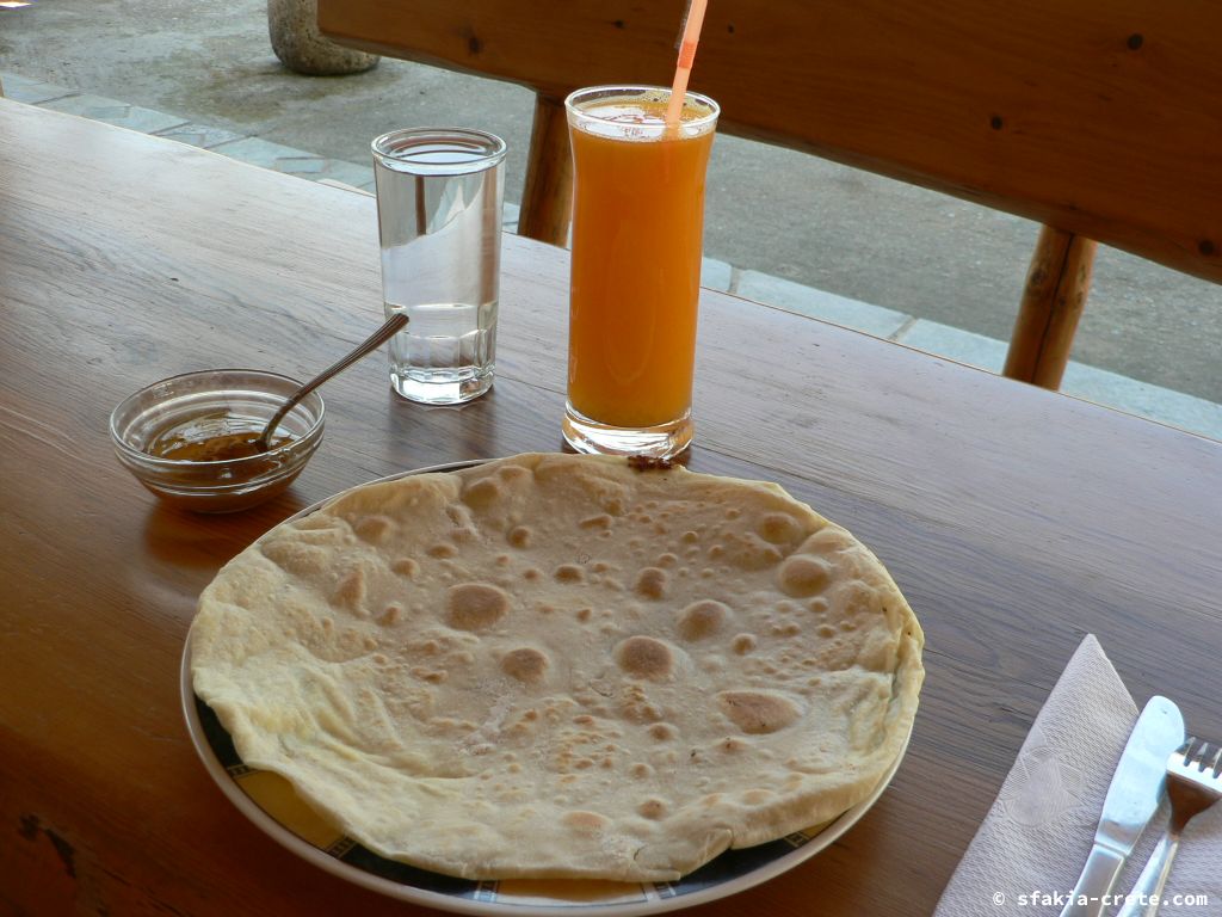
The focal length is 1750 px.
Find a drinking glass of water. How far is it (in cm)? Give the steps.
Position in the image: (442, 257)
Opposite edges: (437, 128), (444, 404)
Apparent size = sqrt((444 - 437)**2 + (404 - 128)**2) = 276 px
Actual size ~ 12.0 cm
Depth = focal length * actual size / apparent size = 1750 * 12.0 / 276 = 76.1 cm
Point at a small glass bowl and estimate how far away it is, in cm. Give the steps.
Position in the image: (215, 418)
Opposite edges: (115, 441), (320, 434)
Apparent size = sqrt((320 - 115)**2 + (441 - 434)**2) = 205 px
Actual size ~ 8.3 cm
Depth = focal length * actual size / apparent size = 1750 * 8.3 / 205 = 70.9 cm
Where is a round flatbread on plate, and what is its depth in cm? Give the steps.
Position in the image: (562, 668)
Opposite edges: (190, 662), (917, 674)
Apparent size = sqrt((917 - 190)**2 + (674 - 662)**2) = 727 px
Actual size ~ 24.5 cm
Depth = focal length * actual size / apparent size = 1750 * 24.5 / 727 = 59.0 cm
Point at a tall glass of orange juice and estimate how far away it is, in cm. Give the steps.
Position in the image: (633, 269)
Opposite edges: (629, 453), (641, 90)
Apparent size = sqrt((641 - 629)**2 + (453 - 90)**2) = 363 px
Actual size ~ 14.7 cm
Depth = focal length * actual size / apparent size = 1750 * 14.7 / 363 = 70.9 cm
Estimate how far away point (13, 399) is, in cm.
75.5
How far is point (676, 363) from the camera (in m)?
0.72
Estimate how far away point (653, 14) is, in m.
1.06
